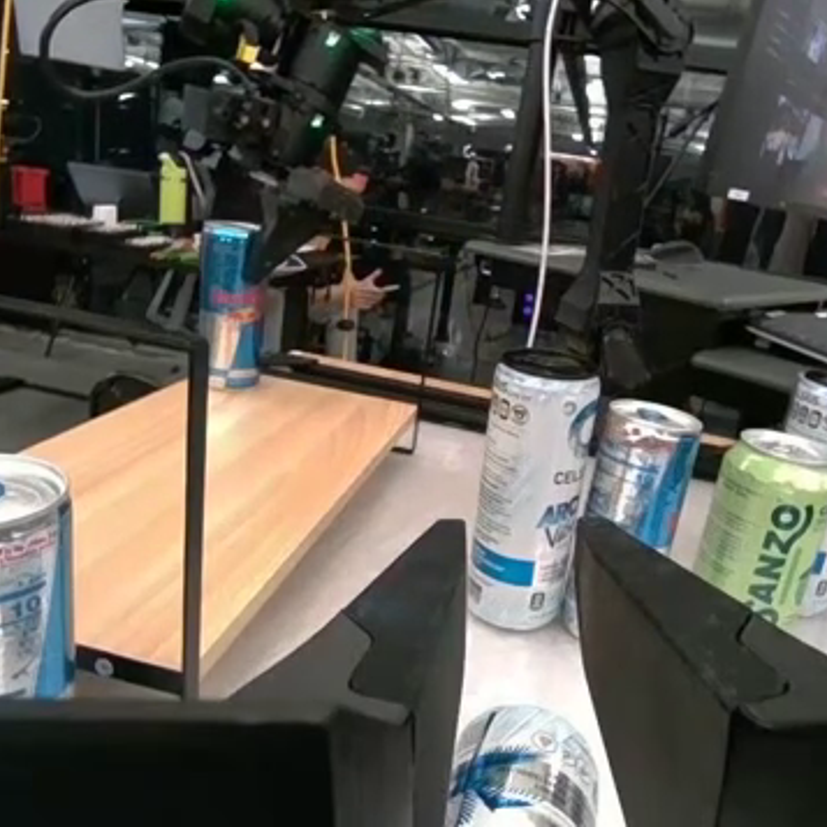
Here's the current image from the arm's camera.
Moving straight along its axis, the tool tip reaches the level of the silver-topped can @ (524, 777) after 0.095 m.
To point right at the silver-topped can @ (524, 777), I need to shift 0.015 m to the right and 0.141 m down.
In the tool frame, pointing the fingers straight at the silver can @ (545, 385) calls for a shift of 0.039 m to the right and 0.059 m down.
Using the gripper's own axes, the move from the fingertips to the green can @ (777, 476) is 0.175 m to the right, 0.120 m down and 0.290 m forward.
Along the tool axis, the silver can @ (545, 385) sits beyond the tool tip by 0.265 m.
